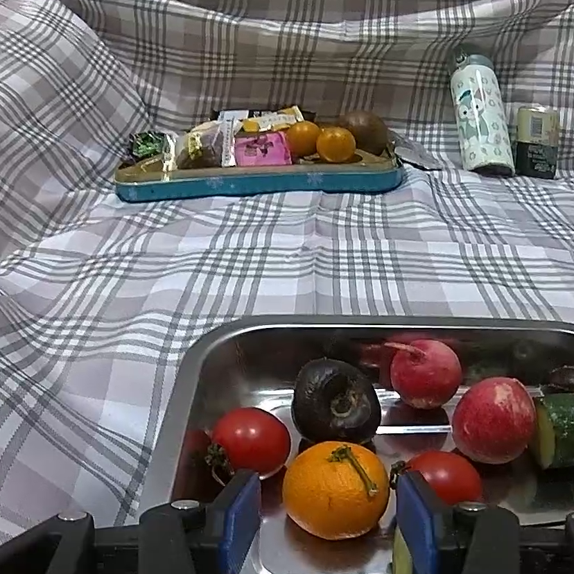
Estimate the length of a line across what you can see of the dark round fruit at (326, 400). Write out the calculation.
True size ≈ 4.2 cm
Opposite edges: (292, 399), (379, 402)
Size in the image = √((379 - 292)² + (402 - 399)²) = 87 px
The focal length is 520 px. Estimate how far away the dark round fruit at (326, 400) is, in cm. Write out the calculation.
Distance = focal length × true size / size in the image = 520 × 4.2 / 87 = 25.1 cm
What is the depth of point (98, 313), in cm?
30.5
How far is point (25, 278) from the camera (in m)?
0.332
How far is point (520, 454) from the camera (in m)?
0.226
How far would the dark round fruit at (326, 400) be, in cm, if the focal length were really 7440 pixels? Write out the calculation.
Distance = focal length × true size / size in the image = 7440 × 4.2 / 87 = 359.2 cm
